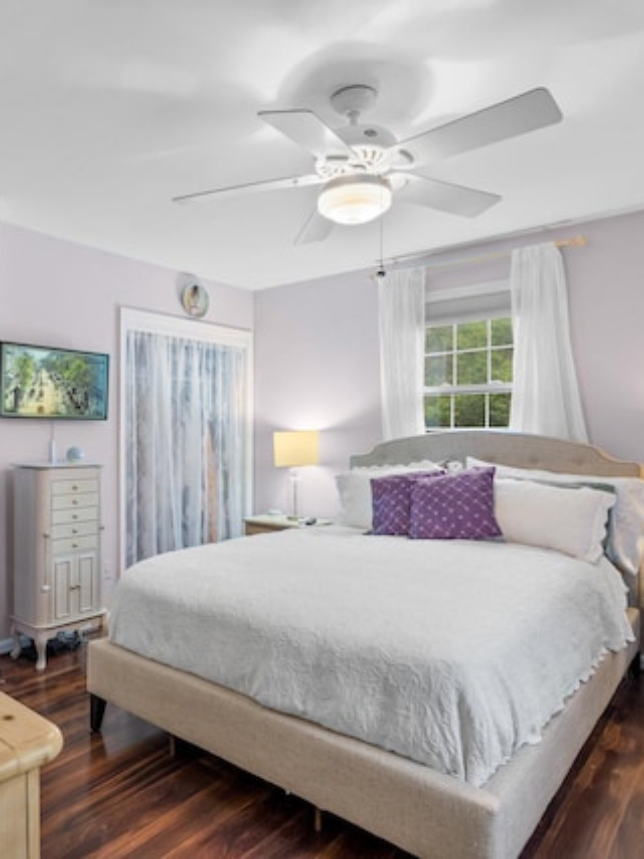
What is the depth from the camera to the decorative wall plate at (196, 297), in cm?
462.7
